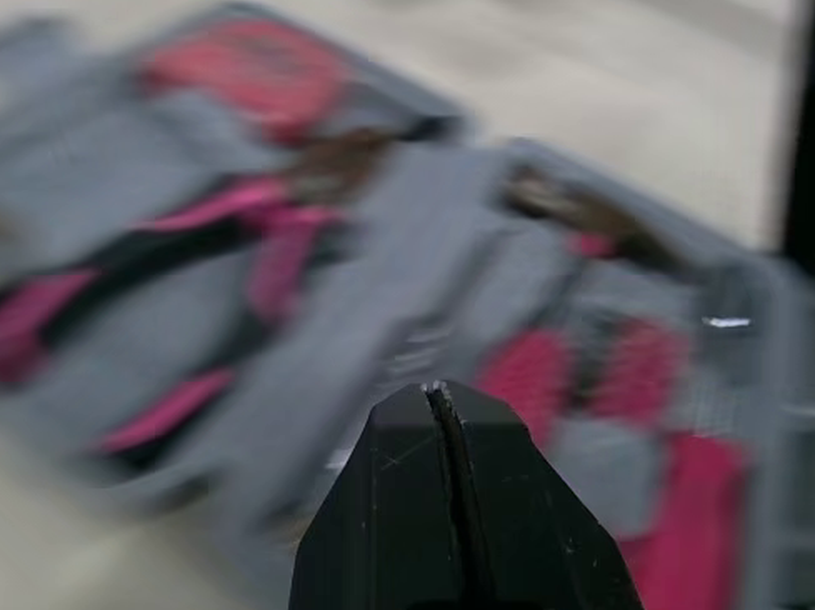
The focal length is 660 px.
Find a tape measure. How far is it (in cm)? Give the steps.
Pixel: (262, 67)
Edge pixels: (182, 40), (333, 106)
Size in pixels = sqrt((333 - 182)**2 + (106 - 40)**2) = 165 px
Physical size ~ 5.9 cm
Depth = focal length * physical size / size in pixels = 660 * 5.9 / 165 = 23.6 cm
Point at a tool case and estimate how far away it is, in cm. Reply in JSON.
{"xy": [85, 155], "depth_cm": 20.3}
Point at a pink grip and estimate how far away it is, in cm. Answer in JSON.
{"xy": [7, 347], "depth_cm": 15.8}
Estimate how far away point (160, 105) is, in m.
0.221
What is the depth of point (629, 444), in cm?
18.2
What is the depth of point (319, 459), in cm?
16.2
